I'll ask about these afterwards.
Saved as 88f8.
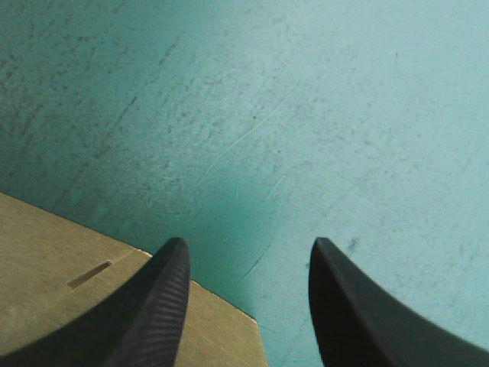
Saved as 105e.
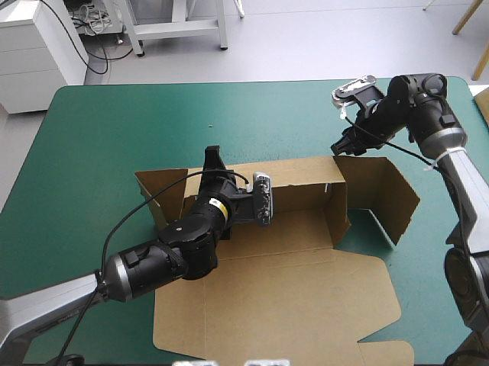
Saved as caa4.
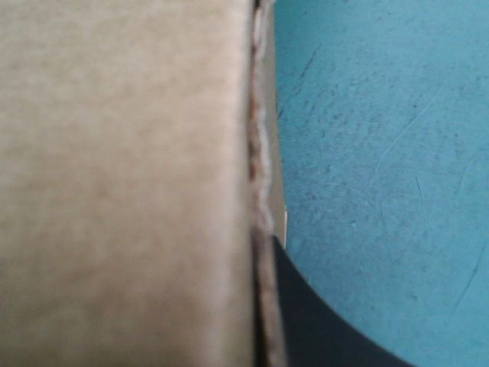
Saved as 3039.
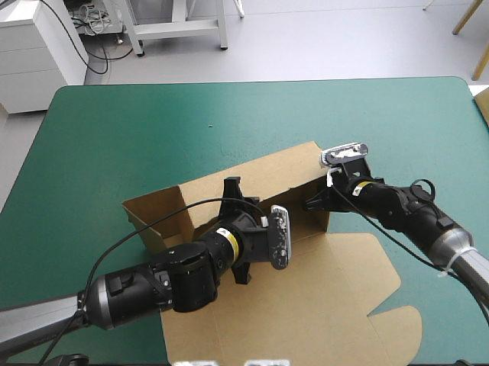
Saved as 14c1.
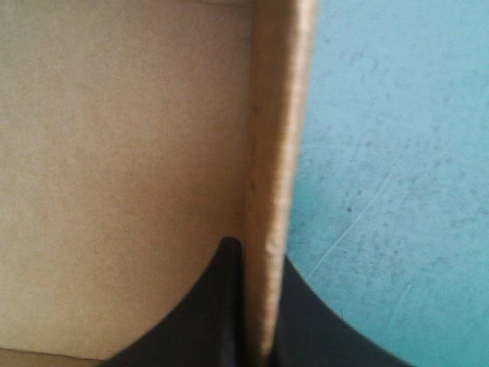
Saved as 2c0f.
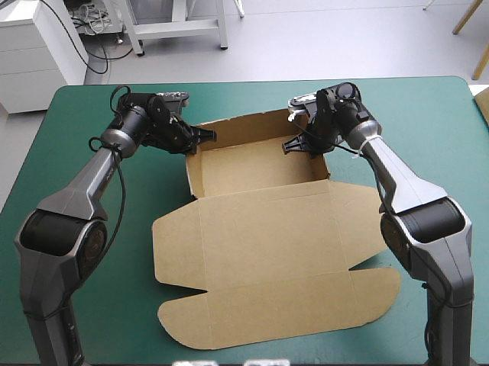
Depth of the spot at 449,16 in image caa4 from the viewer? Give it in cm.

Maybe 27.8 centimetres.

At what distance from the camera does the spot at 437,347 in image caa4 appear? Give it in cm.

Depth: 20.2 centimetres.

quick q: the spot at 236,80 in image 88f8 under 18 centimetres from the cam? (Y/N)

N

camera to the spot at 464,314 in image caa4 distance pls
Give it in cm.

Maybe 20.7 centimetres.

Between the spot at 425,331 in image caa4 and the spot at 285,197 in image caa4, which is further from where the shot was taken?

I'd go with the spot at 285,197 in image caa4.

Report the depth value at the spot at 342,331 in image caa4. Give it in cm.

About 7.1 centimetres from the camera.

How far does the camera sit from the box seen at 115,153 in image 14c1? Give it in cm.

It's roughly 16.5 centimetres from the lens.

